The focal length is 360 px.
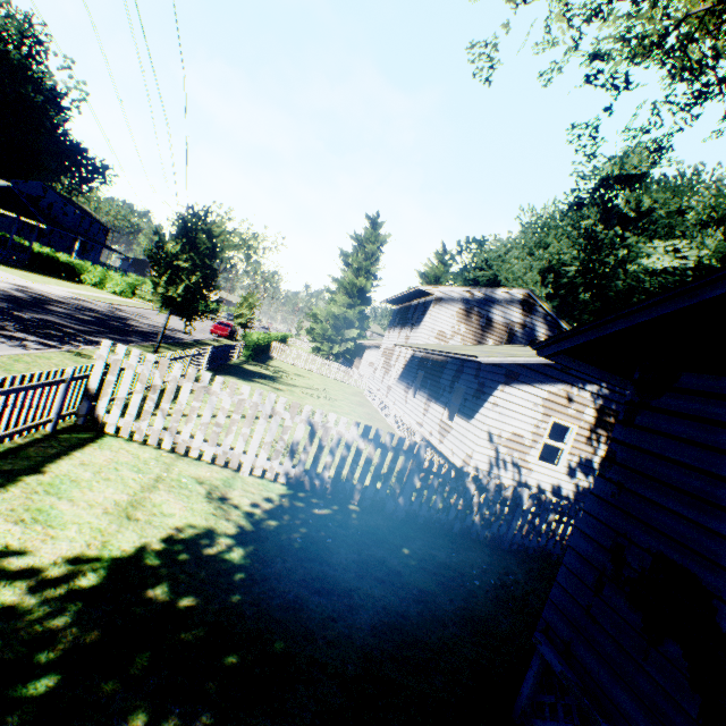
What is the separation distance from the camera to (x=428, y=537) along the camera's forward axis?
8.40m

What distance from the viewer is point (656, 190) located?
3069 cm

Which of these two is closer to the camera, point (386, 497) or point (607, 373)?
point (607, 373)

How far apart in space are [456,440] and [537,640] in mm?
8650

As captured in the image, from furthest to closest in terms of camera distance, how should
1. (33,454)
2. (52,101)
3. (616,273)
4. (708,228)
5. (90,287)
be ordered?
(52,101), (90,287), (708,228), (616,273), (33,454)

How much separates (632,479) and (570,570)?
4.35 ft

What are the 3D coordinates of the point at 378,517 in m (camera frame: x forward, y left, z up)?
(8.46, -0.36, -3.61)

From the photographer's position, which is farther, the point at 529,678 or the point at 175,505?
the point at 175,505

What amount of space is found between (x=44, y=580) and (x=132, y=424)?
414 cm

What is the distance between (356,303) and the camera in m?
49.2

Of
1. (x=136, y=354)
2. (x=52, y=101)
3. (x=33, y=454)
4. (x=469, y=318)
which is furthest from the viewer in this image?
(x=52, y=101)

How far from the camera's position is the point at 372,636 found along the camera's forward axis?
4.83 m

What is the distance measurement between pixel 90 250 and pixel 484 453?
74329 millimetres

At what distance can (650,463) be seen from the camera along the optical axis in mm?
3832

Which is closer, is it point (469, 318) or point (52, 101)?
point (469, 318)

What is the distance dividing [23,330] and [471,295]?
20748 millimetres

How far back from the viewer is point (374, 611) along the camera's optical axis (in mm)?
5312

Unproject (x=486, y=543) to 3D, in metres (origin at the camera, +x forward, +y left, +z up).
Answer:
(9.20, -3.12, -4.58)

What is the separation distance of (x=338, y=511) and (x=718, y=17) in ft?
61.7

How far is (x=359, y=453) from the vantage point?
8469 mm

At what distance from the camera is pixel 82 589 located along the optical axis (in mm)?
4012

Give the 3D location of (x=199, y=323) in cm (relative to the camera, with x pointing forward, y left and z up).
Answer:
(4269, 1928, 460)

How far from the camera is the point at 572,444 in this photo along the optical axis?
471 inches
